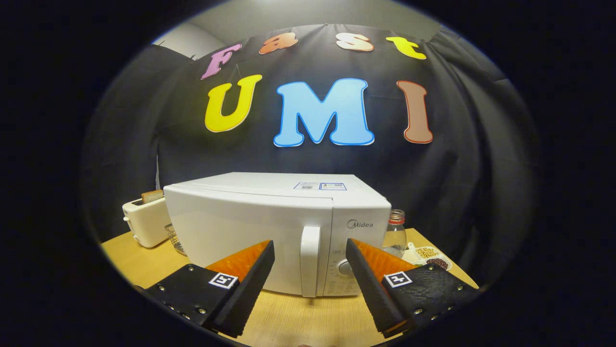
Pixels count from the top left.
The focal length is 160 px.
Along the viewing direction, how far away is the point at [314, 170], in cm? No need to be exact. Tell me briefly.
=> In this image, the depth of the point at [314, 170] is roughly 53cm.
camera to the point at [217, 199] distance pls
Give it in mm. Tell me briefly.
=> The point at [217, 199] appears at a camera distance of 176mm.
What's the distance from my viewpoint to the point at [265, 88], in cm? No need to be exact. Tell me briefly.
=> The depth of the point at [265, 88] is 53cm.
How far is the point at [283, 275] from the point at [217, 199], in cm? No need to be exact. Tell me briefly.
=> The vector from the point at [283, 275] to the point at [217, 199] has a length of 16cm.
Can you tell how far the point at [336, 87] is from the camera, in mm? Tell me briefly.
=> From where the picture was taken, the point at [336, 87] is about 481mm away.
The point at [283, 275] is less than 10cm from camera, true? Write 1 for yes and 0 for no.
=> 0
